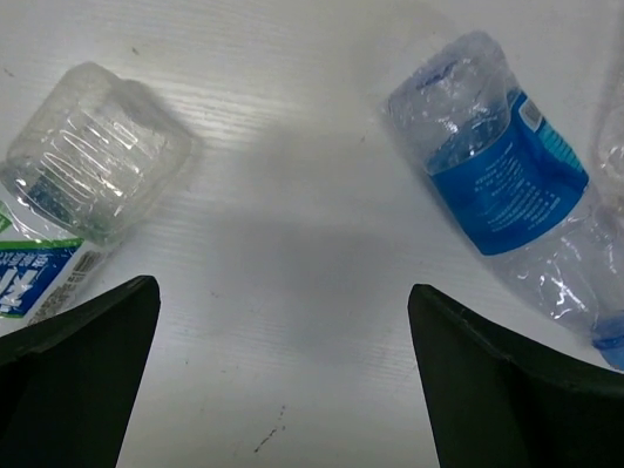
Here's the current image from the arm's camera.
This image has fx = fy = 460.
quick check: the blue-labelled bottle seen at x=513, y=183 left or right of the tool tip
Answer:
Right
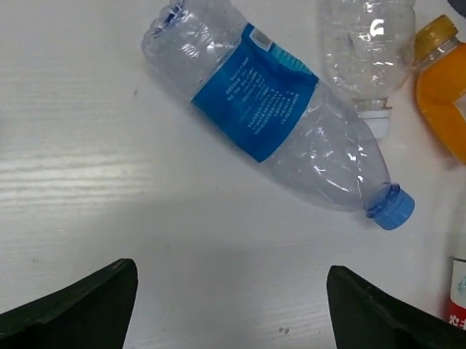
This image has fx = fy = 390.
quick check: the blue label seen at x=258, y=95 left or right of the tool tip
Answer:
Right
